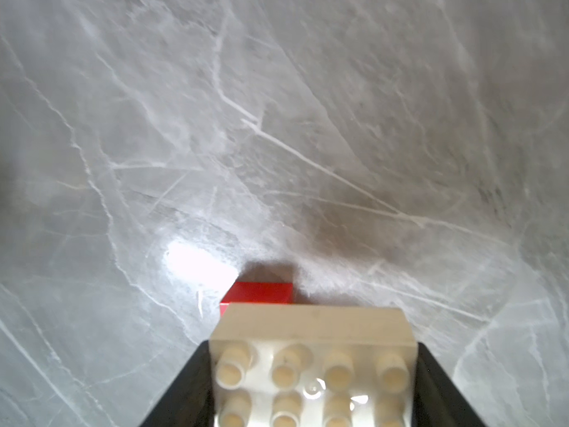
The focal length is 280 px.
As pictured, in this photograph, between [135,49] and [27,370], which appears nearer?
[135,49]

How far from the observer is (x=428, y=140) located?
0.120 m

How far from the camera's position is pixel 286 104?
0.128 m

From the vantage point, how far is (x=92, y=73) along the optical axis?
0.141m

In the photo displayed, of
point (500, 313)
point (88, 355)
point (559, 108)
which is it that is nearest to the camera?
point (559, 108)

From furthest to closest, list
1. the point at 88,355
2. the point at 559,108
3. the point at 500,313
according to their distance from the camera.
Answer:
1. the point at 88,355
2. the point at 500,313
3. the point at 559,108

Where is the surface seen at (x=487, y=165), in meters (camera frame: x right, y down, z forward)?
(0.093, -0.021, 0.117)

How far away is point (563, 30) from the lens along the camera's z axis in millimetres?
99

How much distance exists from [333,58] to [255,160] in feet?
0.184

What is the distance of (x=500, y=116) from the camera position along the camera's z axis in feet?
0.365

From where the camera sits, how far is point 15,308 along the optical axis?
18.7 cm

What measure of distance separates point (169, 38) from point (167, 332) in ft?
0.470

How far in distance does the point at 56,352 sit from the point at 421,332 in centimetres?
21.5

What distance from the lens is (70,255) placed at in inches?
6.71

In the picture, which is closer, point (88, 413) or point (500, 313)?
point (500, 313)

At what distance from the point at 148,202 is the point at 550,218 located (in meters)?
0.197

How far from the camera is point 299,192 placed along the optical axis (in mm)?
137

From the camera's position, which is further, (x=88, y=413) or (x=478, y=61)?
(x=88, y=413)

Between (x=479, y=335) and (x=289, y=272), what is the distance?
0.104m

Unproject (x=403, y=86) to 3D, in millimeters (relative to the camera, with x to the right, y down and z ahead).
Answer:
(53, -53, 116)

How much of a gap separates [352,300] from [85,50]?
0.171 meters

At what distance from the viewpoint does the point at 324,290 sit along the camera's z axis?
14.8 centimetres

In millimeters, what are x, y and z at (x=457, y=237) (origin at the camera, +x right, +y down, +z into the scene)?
(85, 11, 128)
